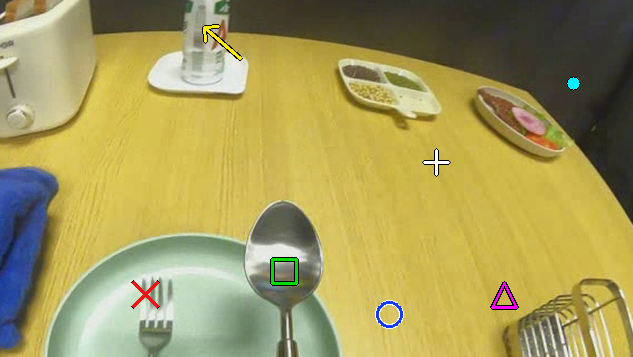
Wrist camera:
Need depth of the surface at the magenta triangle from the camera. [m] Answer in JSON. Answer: {"estimate_m": 0.318}
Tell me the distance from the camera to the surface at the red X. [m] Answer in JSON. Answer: {"estimate_m": 0.232}
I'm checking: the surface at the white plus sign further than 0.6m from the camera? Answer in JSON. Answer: {"estimate": false}
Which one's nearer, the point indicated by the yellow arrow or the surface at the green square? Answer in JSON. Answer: {"estimate": "surface at the green square"}
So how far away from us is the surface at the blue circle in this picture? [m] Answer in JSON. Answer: {"estimate_m": 0.277}
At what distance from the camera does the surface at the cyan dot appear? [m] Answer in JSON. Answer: {"estimate_m": 0.802}
